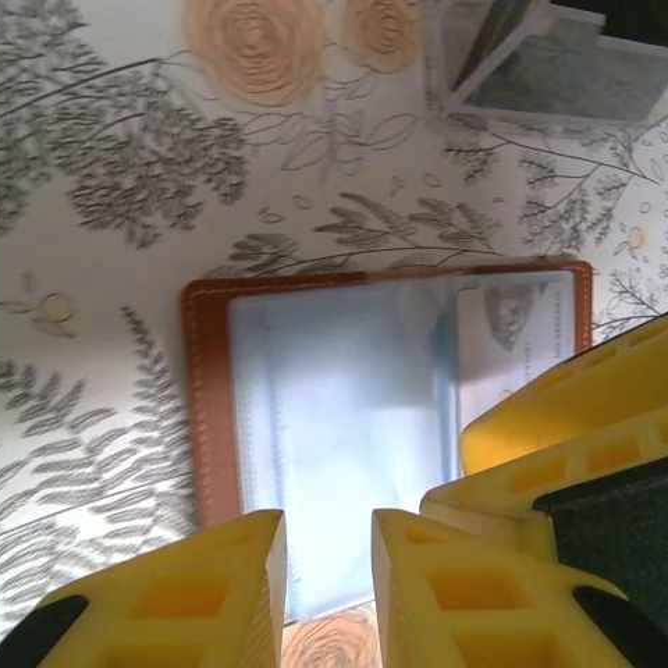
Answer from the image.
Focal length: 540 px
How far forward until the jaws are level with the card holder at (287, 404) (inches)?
approximately 2.6 in
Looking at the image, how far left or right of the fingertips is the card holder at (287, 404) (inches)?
0.4 in left
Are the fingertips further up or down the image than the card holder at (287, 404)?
down
